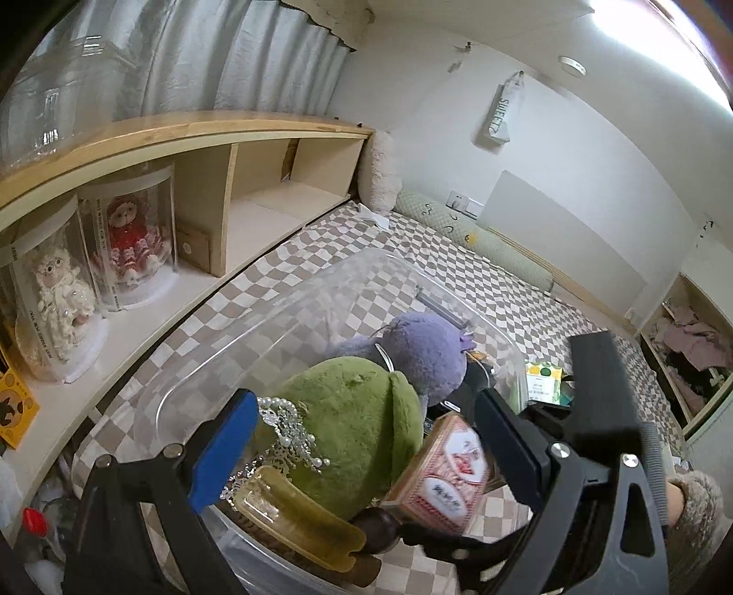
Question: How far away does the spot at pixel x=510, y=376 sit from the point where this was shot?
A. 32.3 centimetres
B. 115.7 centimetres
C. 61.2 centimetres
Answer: A.

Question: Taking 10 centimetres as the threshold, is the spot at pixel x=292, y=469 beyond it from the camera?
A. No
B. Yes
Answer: B.

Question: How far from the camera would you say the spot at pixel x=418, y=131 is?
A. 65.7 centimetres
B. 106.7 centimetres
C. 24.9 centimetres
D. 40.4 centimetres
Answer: B.

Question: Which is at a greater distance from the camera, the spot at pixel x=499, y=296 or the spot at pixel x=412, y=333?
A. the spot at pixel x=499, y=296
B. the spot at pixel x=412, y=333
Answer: A.

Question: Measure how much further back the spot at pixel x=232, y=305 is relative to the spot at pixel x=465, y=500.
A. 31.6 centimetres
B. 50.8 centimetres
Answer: A.

